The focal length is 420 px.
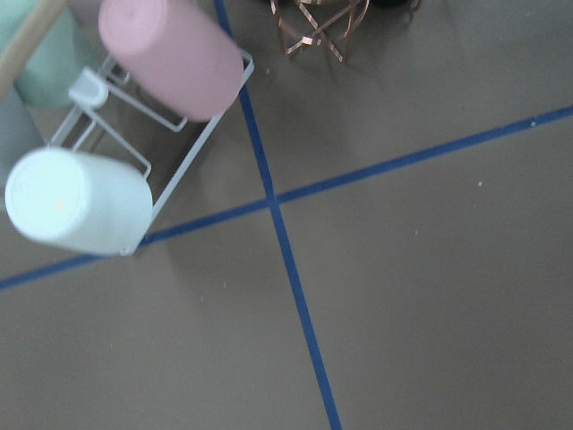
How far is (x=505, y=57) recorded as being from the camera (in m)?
0.415

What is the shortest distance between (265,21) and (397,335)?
1.134 ft

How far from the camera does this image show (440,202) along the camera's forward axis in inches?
16.00

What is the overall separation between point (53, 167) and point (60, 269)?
20.2 centimetres

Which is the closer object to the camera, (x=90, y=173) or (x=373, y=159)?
(x=90, y=173)

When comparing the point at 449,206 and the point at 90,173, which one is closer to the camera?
the point at 90,173

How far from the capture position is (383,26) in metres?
0.427

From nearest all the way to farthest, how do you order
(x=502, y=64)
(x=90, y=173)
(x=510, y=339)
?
(x=90, y=173) < (x=510, y=339) < (x=502, y=64)

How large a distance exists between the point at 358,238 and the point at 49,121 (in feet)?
1.143

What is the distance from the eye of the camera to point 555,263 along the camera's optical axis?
39.3 centimetres

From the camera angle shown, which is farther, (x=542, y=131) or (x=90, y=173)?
(x=542, y=131)

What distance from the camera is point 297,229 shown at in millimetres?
414

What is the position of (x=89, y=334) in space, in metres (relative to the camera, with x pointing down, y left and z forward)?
(0.118, 0.199, 0.419)

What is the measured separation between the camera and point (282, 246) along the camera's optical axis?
0.413 meters

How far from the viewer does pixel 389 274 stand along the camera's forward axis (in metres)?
0.403

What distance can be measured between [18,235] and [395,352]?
0.401 metres

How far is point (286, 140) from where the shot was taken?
0.423m

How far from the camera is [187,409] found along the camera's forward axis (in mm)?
404

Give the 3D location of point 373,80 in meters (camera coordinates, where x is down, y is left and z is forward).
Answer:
(-0.139, -0.088, 0.423)

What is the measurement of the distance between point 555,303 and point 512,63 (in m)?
0.237

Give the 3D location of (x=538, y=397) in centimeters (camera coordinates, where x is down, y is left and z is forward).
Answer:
(16.6, -23.2, 38.3)

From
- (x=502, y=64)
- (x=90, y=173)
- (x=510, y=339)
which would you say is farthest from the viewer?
(x=502, y=64)

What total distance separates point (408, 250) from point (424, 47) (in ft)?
0.675
